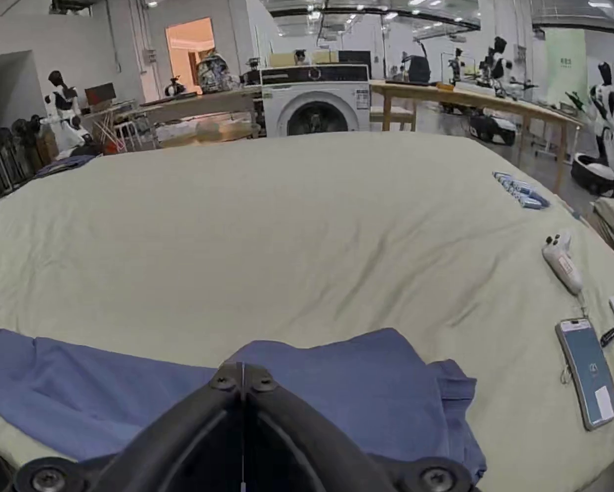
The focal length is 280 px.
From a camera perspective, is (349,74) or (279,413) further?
(349,74)

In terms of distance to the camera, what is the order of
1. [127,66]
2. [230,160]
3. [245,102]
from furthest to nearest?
1. [127,66]
2. [245,102]
3. [230,160]

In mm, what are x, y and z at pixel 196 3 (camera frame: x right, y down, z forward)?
(-2083, -5446, 4347)

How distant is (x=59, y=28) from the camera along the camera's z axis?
8.968 ft

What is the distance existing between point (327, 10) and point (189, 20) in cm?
382.5

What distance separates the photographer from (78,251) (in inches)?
16.49

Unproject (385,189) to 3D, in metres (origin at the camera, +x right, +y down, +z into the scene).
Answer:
(0.176, -0.122, 0.608)

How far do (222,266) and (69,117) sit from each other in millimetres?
4237

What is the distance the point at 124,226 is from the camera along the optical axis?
49.7 cm

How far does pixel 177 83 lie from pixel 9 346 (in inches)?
157.11

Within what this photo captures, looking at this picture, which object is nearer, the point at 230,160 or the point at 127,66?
the point at 230,160

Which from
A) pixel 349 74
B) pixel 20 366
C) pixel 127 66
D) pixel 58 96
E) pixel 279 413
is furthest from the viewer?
pixel 127 66

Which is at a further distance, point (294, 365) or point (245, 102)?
point (245, 102)

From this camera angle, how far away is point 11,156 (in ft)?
8.827

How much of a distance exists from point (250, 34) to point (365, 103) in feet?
17.663

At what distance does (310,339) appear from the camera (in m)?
0.297

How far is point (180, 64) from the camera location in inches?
205.48

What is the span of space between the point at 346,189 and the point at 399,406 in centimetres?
47.0

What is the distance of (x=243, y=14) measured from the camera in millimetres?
4667

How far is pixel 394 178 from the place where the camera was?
2.186 ft

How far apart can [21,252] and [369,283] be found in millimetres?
718

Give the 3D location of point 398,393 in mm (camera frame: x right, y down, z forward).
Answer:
(90, 132, 232)

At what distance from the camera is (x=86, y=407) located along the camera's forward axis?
0.630 ft
